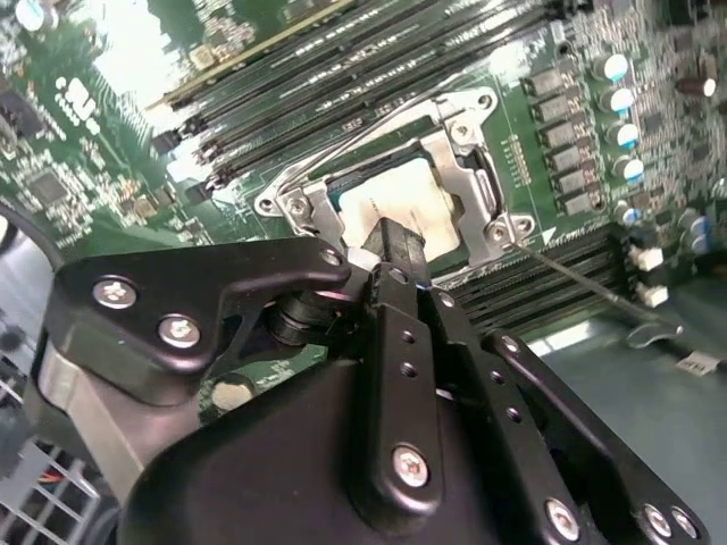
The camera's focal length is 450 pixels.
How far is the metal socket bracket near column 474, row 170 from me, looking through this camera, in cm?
About 18 cm.

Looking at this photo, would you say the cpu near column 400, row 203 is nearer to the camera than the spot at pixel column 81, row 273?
nope

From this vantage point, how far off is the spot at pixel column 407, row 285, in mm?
Maybe 131 mm.

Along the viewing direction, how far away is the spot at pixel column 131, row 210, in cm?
19 cm from the camera.

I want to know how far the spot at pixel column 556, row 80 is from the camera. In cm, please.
Looks like 16 cm.

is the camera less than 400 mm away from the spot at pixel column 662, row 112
yep

